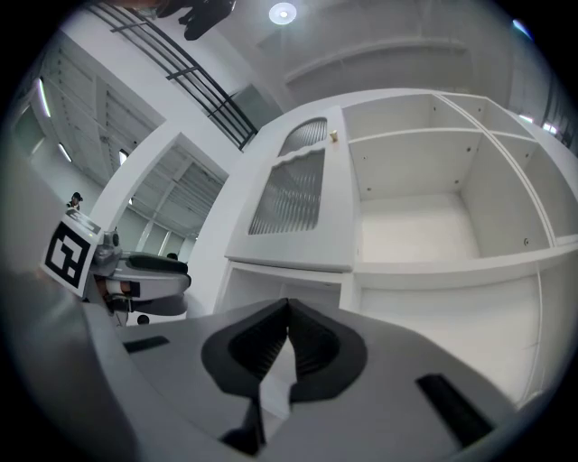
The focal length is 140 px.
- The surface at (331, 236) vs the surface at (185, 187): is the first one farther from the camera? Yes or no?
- No.
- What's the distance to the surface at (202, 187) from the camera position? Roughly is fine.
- About 2.2 meters.
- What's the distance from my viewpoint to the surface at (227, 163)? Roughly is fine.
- About 1.5 meters.
